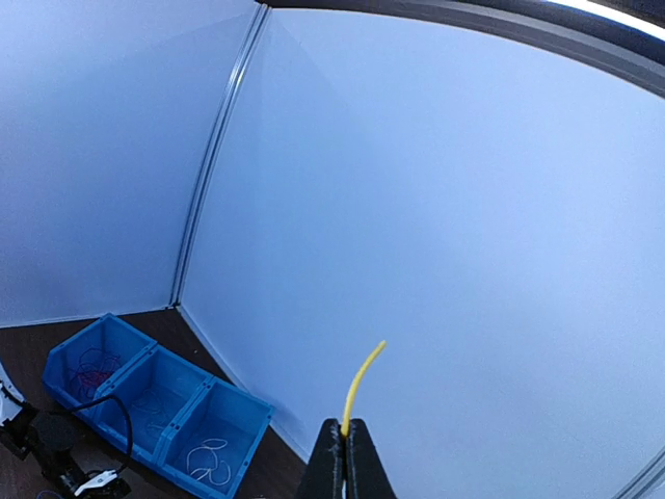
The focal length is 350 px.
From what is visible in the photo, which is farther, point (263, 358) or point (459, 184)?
point (263, 358)

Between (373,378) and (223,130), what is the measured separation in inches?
29.40

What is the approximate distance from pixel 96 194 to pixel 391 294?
2.409 feet

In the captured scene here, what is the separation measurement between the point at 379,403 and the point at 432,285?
0.26 m

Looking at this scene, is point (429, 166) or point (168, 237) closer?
point (429, 166)

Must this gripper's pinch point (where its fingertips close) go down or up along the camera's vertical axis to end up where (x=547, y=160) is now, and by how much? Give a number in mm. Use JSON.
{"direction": "up", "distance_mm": 181}

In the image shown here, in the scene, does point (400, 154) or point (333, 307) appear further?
point (333, 307)

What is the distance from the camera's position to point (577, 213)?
1.376 ft

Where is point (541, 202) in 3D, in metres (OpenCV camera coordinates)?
(0.297, -0.065, 0.452)

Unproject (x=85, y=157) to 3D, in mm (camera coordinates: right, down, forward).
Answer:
(-591, -210, 663)

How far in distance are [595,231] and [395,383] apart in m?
0.42

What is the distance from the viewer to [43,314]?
71.1cm

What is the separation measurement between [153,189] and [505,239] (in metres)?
0.85

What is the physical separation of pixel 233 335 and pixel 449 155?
27.54 inches

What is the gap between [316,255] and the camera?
71.7 cm

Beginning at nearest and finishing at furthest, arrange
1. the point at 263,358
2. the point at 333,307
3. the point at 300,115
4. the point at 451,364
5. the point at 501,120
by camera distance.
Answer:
1. the point at 501,120
2. the point at 451,364
3. the point at 333,307
4. the point at 300,115
5. the point at 263,358

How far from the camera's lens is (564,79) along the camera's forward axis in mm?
412

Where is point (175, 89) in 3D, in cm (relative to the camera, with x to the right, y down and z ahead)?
(-41.0, -39.6, 76.5)

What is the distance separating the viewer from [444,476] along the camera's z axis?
538 mm

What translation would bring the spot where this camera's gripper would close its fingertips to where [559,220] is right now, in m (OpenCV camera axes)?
(0.316, -0.092, 0.344)

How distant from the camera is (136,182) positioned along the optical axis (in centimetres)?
80.6

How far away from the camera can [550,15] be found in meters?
0.40

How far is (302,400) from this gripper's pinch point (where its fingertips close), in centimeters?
72.2

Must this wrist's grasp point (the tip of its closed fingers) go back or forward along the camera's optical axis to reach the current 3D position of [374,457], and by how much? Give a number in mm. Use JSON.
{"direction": "back", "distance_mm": 23}

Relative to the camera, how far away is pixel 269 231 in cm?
80.0

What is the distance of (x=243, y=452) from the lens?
2.172ft

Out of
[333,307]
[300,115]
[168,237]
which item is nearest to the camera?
[333,307]
